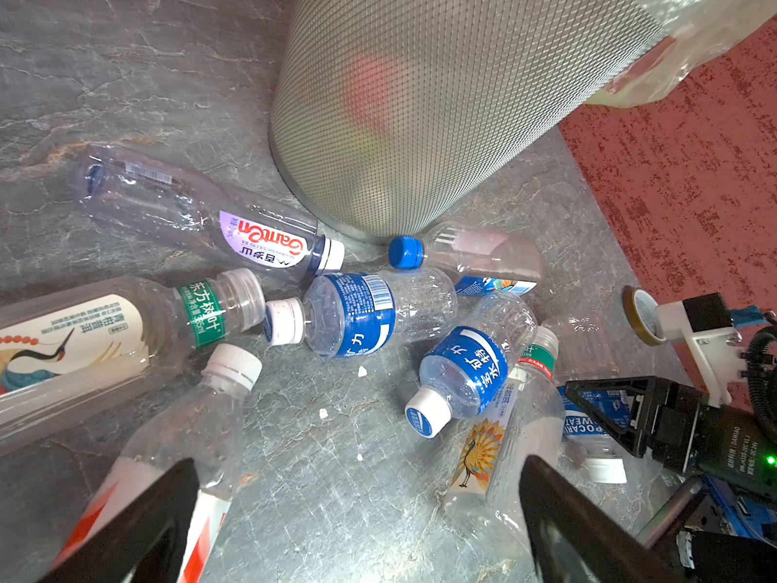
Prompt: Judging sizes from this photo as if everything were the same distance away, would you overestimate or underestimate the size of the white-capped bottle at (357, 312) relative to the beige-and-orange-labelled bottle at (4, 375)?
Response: underestimate

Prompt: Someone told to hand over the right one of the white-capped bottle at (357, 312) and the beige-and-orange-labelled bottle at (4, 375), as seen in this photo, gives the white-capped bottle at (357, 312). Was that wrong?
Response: no

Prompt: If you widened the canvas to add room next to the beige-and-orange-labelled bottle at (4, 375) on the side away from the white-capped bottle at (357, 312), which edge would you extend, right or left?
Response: left

